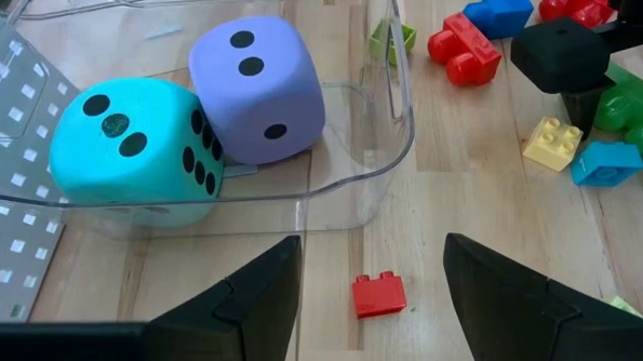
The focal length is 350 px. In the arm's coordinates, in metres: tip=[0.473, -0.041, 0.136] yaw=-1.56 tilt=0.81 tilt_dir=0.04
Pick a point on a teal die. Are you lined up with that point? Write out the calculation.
Teal die: at (130, 151)
Going straight down, the gripper lands at: (366, 303)
Gap right in the picture: about -0.138 m
Gap up in the picture: about 0.078 m
Picture right, in the arm's axes = (cos(yaw), sin(yaw)) = (cos(-1.56), sin(-1.56)) = (0.011, -1.000)
Picture up, in the arm's axes = (-sin(yaw), cos(yaw)) = (1.000, 0.011)
Move = gap right * picture right + gap up * picture up = -0.138 * (0.011, -1.000) + 0.078 * (1.000, 0.011) = (0.076, 0.139) m
Target = tip + move = (0.473, -0.041) + (0.076, 0.139) = (0.549, 0.098) m
Distance to move = sqrt(0.076^2 + 0.139^2) = 0.158 m
Lined up (within 0.02 m)? 0.158 >= 0.02, so no
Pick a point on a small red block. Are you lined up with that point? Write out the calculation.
Small red block: at (378, 295)
Going straight down, the gripper lands at: (366, 303)
Gap right in the picture: about 0.008 m
Gap up in the picture: about 0.005 m
Picture right, in the arm's axes = (cos(yaw), sin(yaw)) = (cos(-1.56), sin(-1.56)) = (0.011, -1.000)
Picture up, in the arm's axes = (-sin(yaw), cos(yaw)) = (1.000, 0.011)
Move = gap right * picture right + gap up * picture up = 0.008 * (0.011, -1.000) + 0.005 * (1.000, 0.011) = (0.005, -0.008) m
Target = tip + move = (0.473, -0.041) + (0.005, -0.008) = (0.478, -0.049) m
Distance to move = sqrt(0.005^2 + (-0.008)^2) = 0.009 m
Lined up (within 0.02 m)? 0.009 < 0.02, so yes
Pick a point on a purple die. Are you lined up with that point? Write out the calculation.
Purple die: at (256, 89)
Going straight down, the gripper lands at: (366, 303)
Gap right in the picture: about -0.068 m
Gap up in the picture: about 0.125 m
Picture right, in the arm's axes = (cos(yaw), sin(yaw)) = (cos(-1.56), sin(-1.56)) = (0.011, -1.000)
Picture up, in the arm's axes = (-sin(yaw), cos(yaw)) = (1.000, 0.011)
Move = gap right * picture right + gap up * picture up = -0.068 * (0.011, -1.000) + 0.125 * (1.000, 0.011) = (0.124, 0.069) m
Target = tip + move = (0.473, -0.041) + (0.124, 0.069) = (0.597, 0.028) m
Distance to move = sqrt(0.124^2 + 0.069^2) = 0.142 m
Lined up (within 0.02 m)? 0.142 >= 0.02, so no
